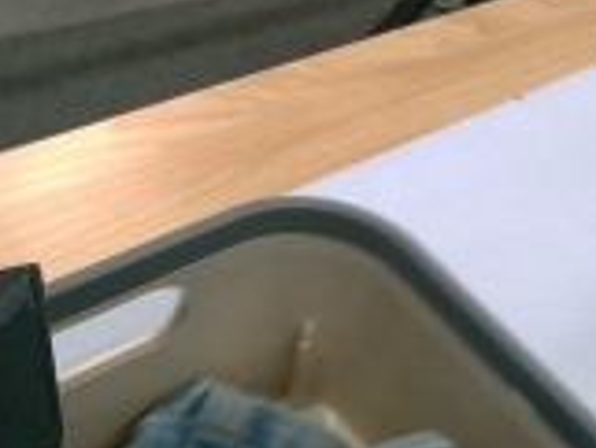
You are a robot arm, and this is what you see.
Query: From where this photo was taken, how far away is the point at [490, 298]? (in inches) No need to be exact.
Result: about 13 in
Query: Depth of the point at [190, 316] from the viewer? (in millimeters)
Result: about 238 mm
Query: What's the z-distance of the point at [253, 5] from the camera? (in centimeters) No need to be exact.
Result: about 174 cm
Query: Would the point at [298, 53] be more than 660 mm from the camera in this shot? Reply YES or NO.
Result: YES
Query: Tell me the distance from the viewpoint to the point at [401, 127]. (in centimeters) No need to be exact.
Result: about 44 cm
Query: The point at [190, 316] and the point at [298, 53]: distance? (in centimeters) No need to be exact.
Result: about 145 cm
